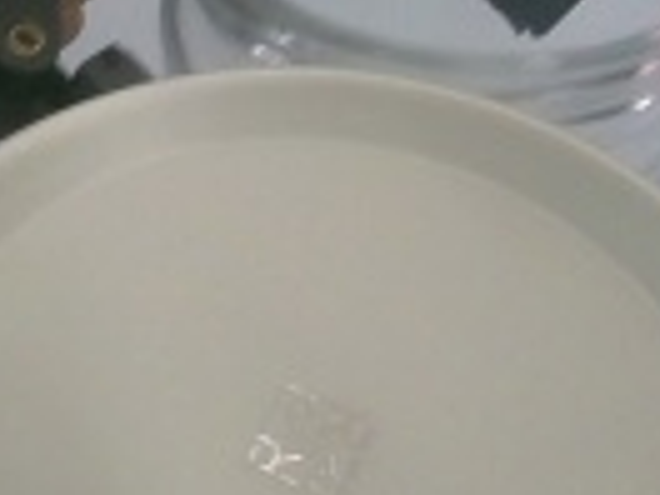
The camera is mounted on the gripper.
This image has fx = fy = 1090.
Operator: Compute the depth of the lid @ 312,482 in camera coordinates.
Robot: 7.8 cm.
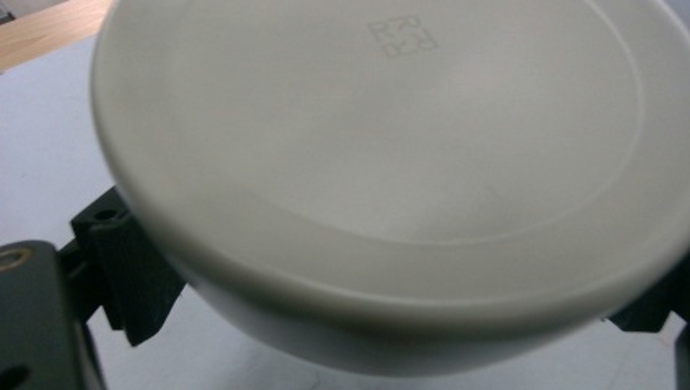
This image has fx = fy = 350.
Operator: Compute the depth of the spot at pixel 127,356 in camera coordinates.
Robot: 15.6 cm.
